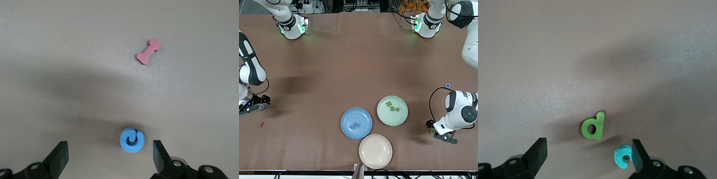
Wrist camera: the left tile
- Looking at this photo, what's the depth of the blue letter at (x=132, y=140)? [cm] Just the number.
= 18.9
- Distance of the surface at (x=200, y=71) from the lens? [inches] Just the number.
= 7.6
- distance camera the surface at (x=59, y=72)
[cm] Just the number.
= 18.3
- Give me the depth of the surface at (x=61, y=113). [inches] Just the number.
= 7.4
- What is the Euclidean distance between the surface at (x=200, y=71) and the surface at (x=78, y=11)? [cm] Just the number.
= 17.7
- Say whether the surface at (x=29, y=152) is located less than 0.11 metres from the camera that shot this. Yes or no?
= no
